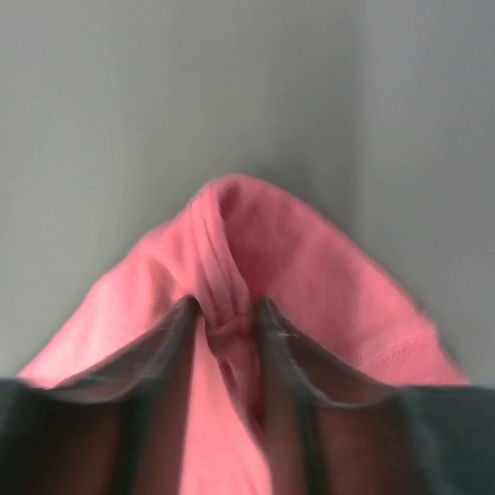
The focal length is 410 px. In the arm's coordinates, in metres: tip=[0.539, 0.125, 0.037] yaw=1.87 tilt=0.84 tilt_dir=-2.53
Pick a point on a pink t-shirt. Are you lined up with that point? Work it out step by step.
Pink t-shirt: at (246, 258)
Going straight down, the gripper lands at: (226, 305)
Offset right in the image ≈ 0.010 m
Offset up in the image ≈ 0.018 m
Image right, in the arm's axes = (cos(yaw), sin(yaw)) = (cos(1.87), sin(1.87)) = (-0.295, 0.956)
Image up, in the arm's axes = (-sin(yaw), cos(yaw)) = (-0.956, -0.295)
Move = offset right × image right + offset up × image up = 0.010 × (-0.295, 0.956) + 0.018 × (-0.956, -0.295) = (-0.020, 0.004) m
Target = tip + move = (0.539, 0.125) + (-0.020, 0.004) = (0.519, 0.129) m
Distance to move = √((-0.020)² + 0.004²) = 0.02040 m
Lined up (within 0.02 m)? 0.02040 ≥ 0.02, so no
